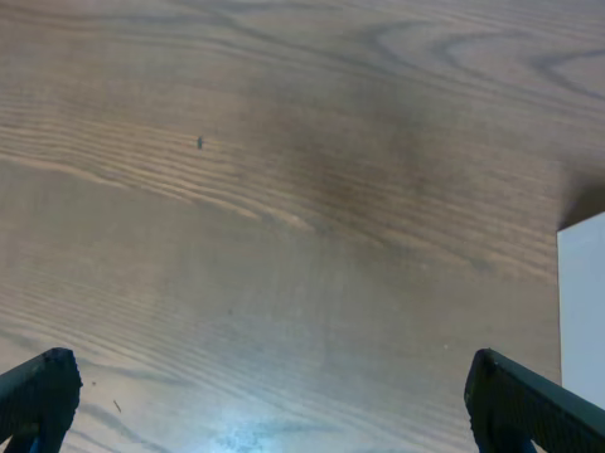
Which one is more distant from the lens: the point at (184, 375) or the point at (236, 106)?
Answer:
the point at (236, 106)
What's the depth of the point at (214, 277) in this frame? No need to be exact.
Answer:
0.43m
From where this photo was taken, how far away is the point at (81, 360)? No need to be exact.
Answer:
0.41m
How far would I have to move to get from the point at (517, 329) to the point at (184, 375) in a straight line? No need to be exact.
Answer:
0.33m
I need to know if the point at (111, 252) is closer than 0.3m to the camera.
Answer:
no
